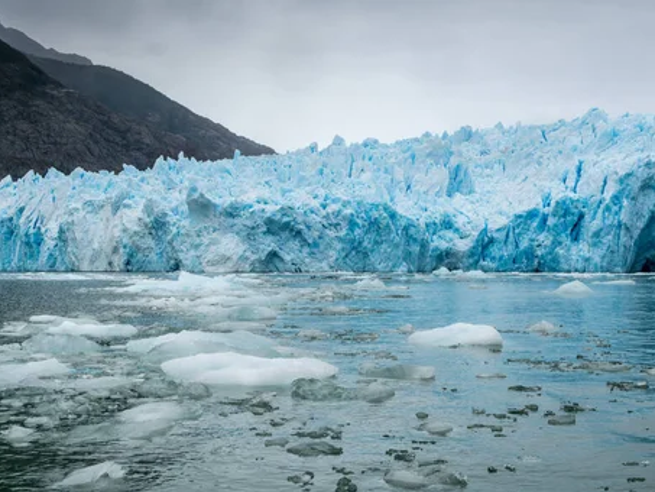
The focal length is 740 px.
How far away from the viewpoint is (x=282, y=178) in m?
44.7

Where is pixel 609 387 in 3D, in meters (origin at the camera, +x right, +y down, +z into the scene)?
(3.43, 1.72, 9.00)

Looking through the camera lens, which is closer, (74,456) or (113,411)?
(74,456)

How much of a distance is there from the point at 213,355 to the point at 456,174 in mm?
37480

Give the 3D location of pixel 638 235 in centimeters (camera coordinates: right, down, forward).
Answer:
(1650, -57, 3932)

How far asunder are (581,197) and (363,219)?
11.5 meters

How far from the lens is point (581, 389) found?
8.83 metres

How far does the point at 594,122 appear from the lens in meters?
44.3

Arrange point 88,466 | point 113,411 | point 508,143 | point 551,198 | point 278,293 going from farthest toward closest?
point 508,143
point 551,198
point 278,293
point 113,411
point 88,466

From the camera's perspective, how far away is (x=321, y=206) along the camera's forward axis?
40862mm

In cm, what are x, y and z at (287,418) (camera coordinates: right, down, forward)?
(-41, 176, 748)

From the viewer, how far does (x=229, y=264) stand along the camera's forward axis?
41696 mm

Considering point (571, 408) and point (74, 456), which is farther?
point (571, 408)

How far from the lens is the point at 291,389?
900 centimetres

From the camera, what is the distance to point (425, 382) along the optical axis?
9397mm

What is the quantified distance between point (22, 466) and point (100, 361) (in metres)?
5.08

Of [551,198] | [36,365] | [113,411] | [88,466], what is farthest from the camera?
[551,198]

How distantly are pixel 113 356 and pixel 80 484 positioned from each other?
6043 mm

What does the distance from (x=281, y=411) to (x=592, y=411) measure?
10.7ft

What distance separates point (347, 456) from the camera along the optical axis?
6126 millimetres

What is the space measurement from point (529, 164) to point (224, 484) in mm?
41367

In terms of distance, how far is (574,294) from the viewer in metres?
24.0
